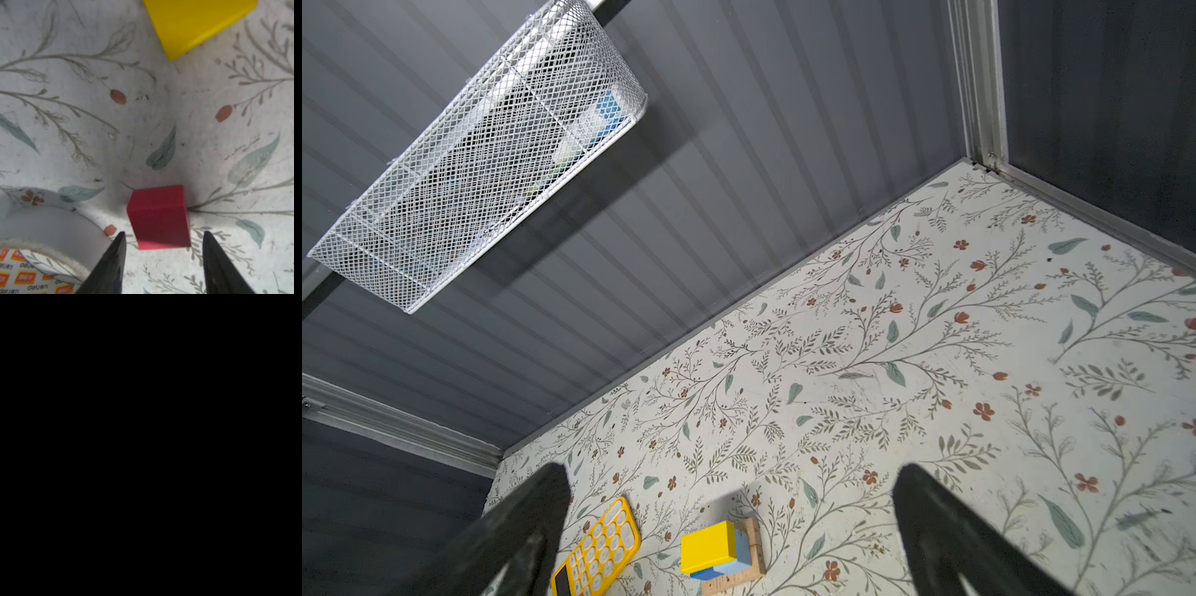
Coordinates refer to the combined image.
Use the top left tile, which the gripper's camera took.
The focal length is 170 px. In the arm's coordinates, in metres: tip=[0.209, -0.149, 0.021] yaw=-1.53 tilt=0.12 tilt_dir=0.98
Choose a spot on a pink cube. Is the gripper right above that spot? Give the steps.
Pink cube: pixel (158, 216)
Where the gripper would land: (162, 242)
Error right in the picture ≈ -0.002 m
Error up in the picture ≈ 0.020 m
Picture right, in the arm's axes = (cos(yaw), sin(yaw)) = (cos(-1.53), sin(-1.53)) = (0.041, -0.999)
Picture up, in the arm's axes = (-sin(yaw), cos(yaw)) = (0.999, 0.041)
Move = error right · picture right + error up · picture up = -0.002 · (0.041, -0.999) + 0.020 · (0.999, 0.041) = (0.020, 0.003) m
New position = tip + move = (0.209, -0.149) + (0.020, 0.003) = (0.229, -0.146) m
Length of the move = √(0.020² + 0.003²) = 0.02022 m
Lined up (within 0.02 m)? 0.02022 ≥ 0.02, so no
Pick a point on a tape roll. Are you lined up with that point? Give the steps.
Tape roll: pixel (29, 242)
Where the gripper would land: (162, 242)
Error right in the picture ≈ -0.072 m
Error up in the picture ≈ 0.004 m
Picture right, in the arm's axes = (cos(yaw), sin(yaw)) = (cos(-1.53), sin(-1.53)) = (0.041, -0.999)
Picture up, in the arm's axes = (-sin(yaw), cos(yaw)) = (0.999, 0.041)
Move = error right · picture right + error up · picture up = -0.072 · (0.041, -0.999) + 0.004 · (0.999, 0.041) = (0.001, 0.072) m
New position = tip + move = (0.209, -0.149) + (0.001, 0.072) = (0.210, -0.077) m
Length of the move = √(0.001² + 0.072²) = 0.072 m
Lined up (within 0.02 m)? 0.072 ≥ 0.02, so no
